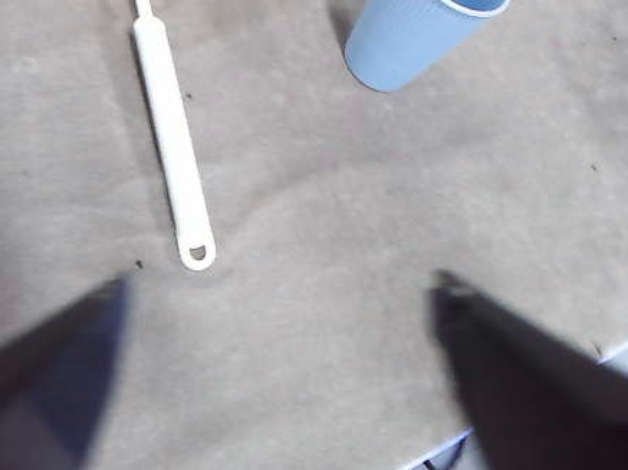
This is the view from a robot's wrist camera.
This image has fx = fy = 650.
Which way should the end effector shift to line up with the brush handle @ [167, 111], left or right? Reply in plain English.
Relative to the end effector, the brush handle @ [167, 111] falls on the left.
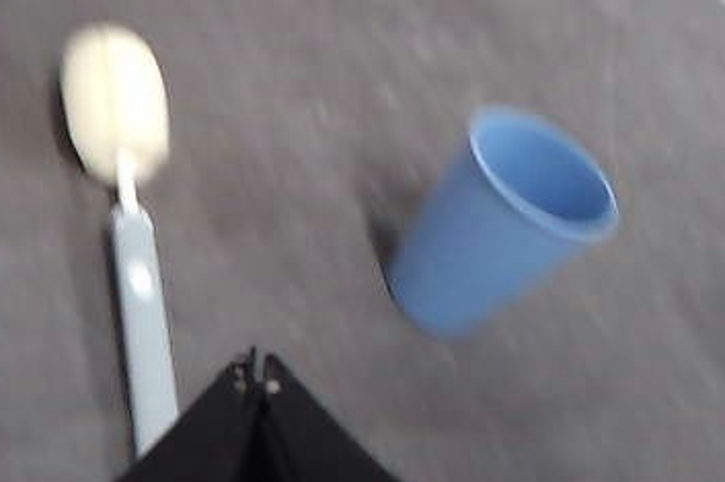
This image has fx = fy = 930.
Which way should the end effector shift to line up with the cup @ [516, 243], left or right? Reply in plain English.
Relative to the end effector, the cup @ [516, 243] falls on the right.
